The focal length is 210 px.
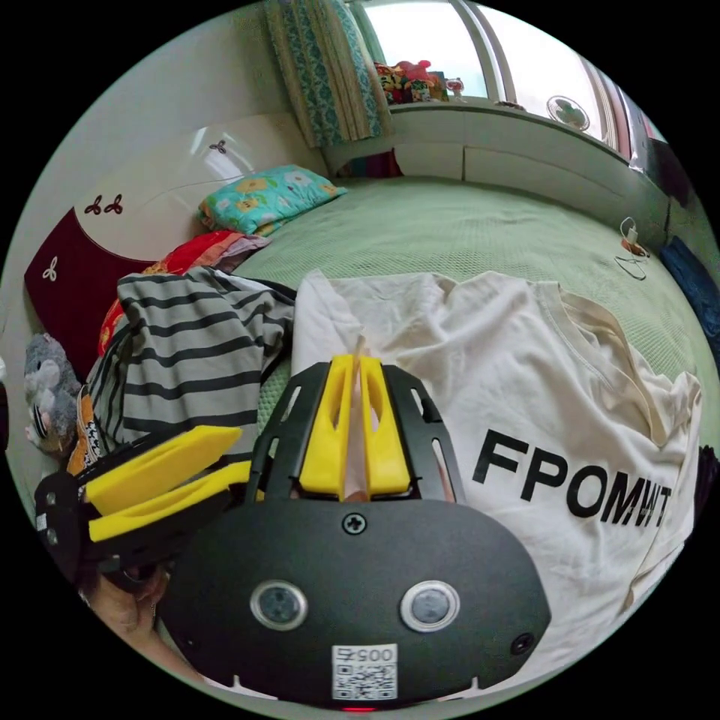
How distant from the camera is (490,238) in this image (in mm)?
374

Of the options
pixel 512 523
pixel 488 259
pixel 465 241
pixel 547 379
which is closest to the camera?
pixel 512 523

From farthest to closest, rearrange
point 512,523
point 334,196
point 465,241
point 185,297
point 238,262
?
point 334,196 → point 238,262 → point 465,241 → point 185,297 → point 512,523

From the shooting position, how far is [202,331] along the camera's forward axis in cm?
21.2

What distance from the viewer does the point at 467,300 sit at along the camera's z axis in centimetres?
23.3

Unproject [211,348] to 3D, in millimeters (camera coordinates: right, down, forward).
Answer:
(-176, -19, 207)

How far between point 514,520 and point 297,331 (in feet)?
0.97

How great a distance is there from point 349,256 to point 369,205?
46.1 cm

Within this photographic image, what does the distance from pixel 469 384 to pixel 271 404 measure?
0.22 m

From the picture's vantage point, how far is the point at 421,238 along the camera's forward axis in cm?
39.8

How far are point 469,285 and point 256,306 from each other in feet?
0.91

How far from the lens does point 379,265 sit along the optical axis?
35.1 cm

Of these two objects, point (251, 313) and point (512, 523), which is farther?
point (251, 313)

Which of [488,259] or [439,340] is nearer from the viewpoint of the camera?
[439,340]

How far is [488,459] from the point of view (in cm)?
15.5

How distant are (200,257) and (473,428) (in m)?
0.78

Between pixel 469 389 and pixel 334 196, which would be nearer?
pixel 469 389

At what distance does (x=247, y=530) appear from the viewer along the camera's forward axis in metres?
0.04

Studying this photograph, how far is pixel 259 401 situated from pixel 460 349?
237 millimetres

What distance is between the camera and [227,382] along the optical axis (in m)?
0.20

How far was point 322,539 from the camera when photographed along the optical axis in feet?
0.14

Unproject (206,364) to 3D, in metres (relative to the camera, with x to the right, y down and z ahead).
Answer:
(-0.176, 0.000, 0.199)

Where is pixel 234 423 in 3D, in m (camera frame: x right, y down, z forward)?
(-0.130, 0.059, 0.184)
